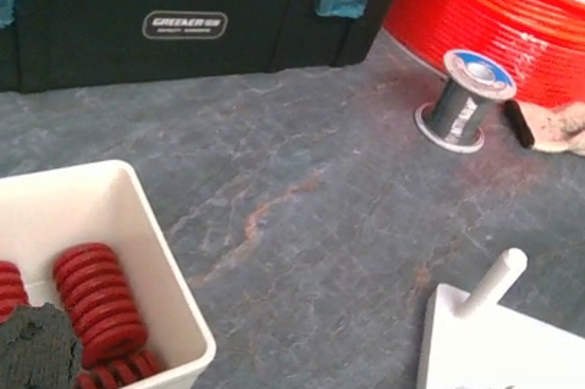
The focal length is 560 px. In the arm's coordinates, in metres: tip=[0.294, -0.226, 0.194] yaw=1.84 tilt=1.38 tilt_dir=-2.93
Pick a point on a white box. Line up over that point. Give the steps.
White box: pixel (28, 218)
Spot straight below the gripper: below the picture
Error right in the picture ≈ -0.118 m
Error up in the picture ≈ 0.130 m
Picture right, in the arm's axes = (cos(yaw), sin(yaw)) = (cos(1.84), sin(1.84)) = (-0.266, 0.964)
Picture up, in the arm's axes = (-sin(yaw), cos(yaw)) = (-0.964, -0.266)
Move = error right × picture right + error up × picture up = -0.118 × (-0.266, 0.964) + 0.130 × (-0.964, -0.266) = (-0.094, -0.148) m
Target = tip + move = (0.294, -0.226) + (-0.094, -0.148) = (0.200, -0.374) m
Length of the move = √((-0.094)² + (-0.148)²) = 0.175 m
Lined up already (within 0.02 m)? 0.175 ≥ 0.02, so no
